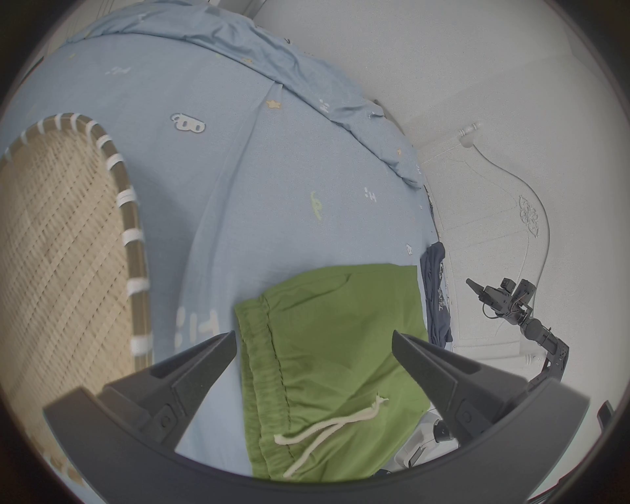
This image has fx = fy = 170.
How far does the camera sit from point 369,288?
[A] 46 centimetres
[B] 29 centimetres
B

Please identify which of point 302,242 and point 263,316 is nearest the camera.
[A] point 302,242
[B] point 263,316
B

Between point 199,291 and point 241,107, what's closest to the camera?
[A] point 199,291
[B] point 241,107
A

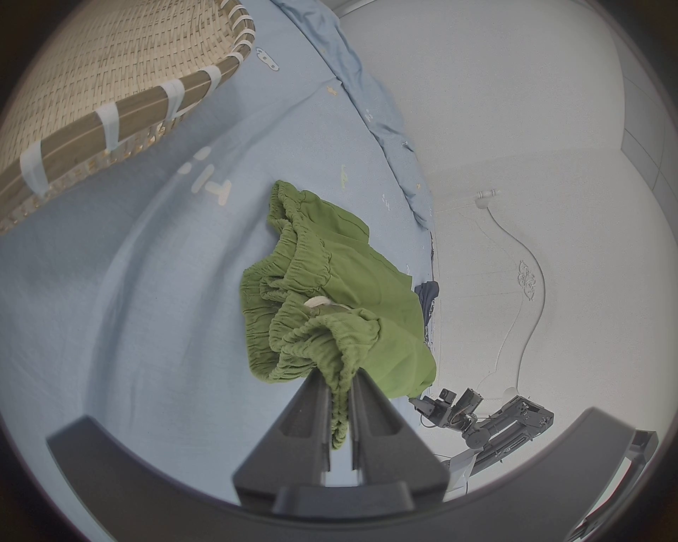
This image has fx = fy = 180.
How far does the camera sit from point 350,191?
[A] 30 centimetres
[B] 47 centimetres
A

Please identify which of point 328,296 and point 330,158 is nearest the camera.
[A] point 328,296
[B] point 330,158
A

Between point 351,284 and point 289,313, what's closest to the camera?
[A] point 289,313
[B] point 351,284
A

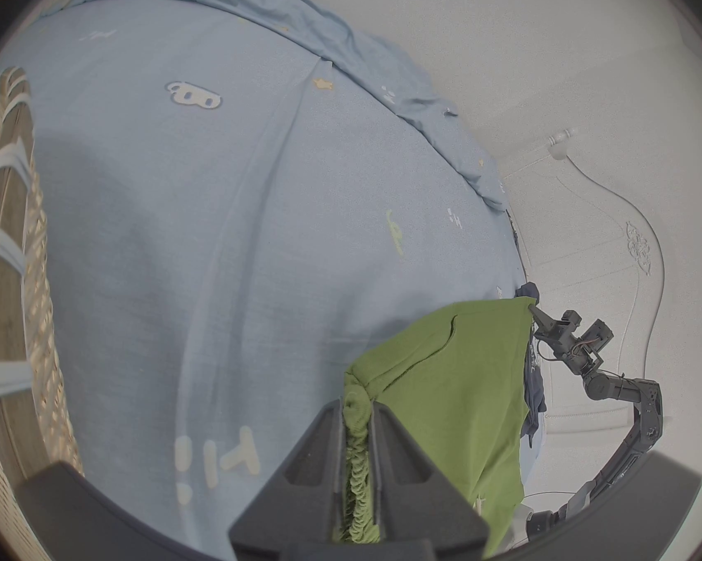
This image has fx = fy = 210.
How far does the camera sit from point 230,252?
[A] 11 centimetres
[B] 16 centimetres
A

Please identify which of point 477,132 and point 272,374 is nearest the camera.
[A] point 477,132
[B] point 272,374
B

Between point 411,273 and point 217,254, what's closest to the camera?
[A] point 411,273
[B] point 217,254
B

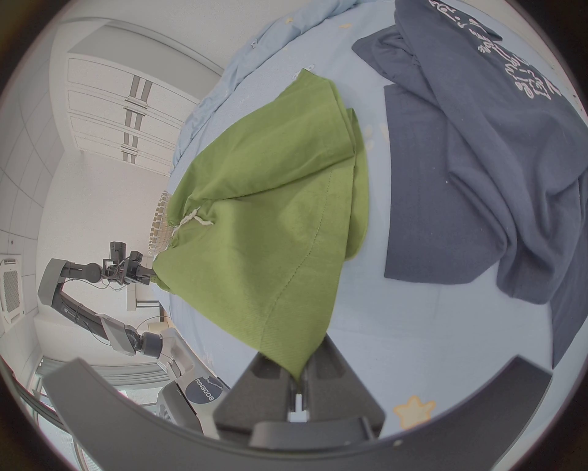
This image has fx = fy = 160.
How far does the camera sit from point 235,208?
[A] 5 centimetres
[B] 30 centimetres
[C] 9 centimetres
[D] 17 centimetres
D

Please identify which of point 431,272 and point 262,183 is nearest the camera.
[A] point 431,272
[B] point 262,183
A

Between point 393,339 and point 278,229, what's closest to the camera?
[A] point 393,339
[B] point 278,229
A

